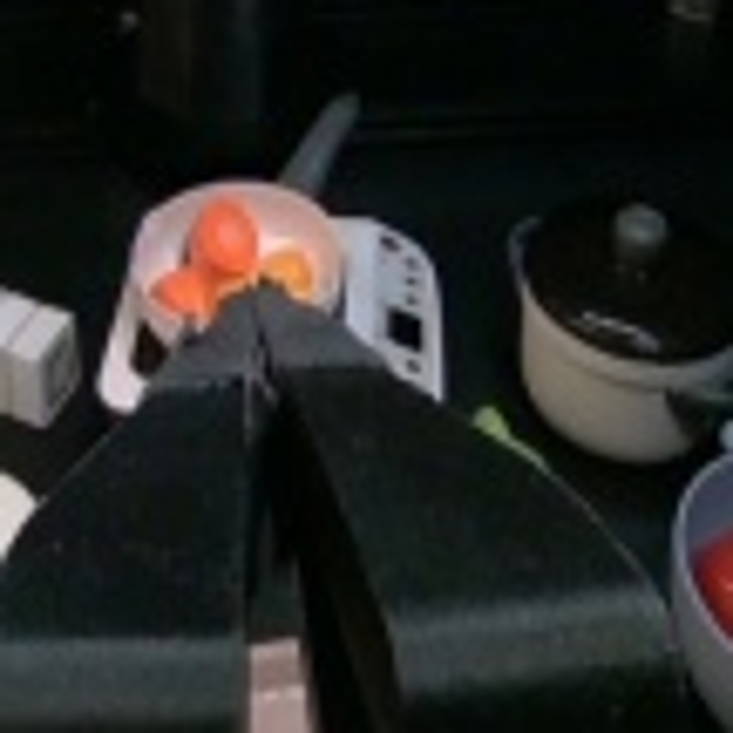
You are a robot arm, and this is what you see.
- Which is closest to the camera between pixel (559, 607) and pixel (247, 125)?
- pixel (559, 607)
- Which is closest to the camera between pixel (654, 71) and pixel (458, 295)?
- pixel (458, 295)
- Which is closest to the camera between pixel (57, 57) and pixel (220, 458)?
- pixel (220, 458)
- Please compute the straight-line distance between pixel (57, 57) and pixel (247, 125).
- 20.1 centimetres
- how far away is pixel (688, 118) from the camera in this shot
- 83.4 centimetres
